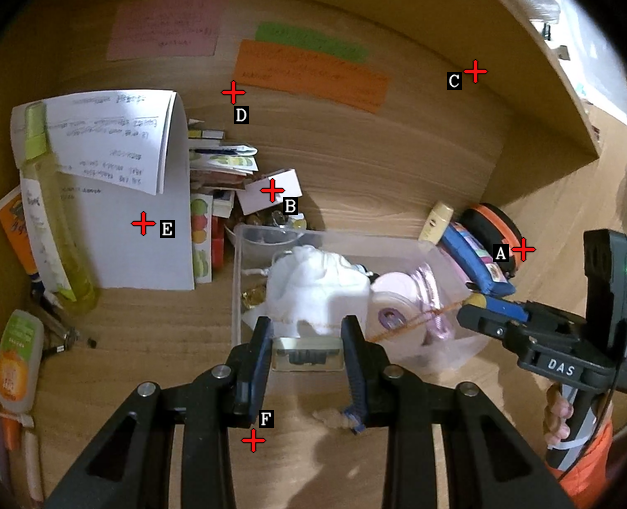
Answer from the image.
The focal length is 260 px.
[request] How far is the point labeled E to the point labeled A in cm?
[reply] 57.9 cm
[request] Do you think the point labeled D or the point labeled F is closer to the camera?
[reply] The point labeled F
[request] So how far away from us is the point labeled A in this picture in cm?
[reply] 35.8 cm
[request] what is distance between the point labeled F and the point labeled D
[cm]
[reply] 36.7 cm
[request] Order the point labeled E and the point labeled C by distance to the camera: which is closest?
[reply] The point labeled E
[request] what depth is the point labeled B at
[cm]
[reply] 28.3 cm
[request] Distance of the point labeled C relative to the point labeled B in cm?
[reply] 39.2 cm
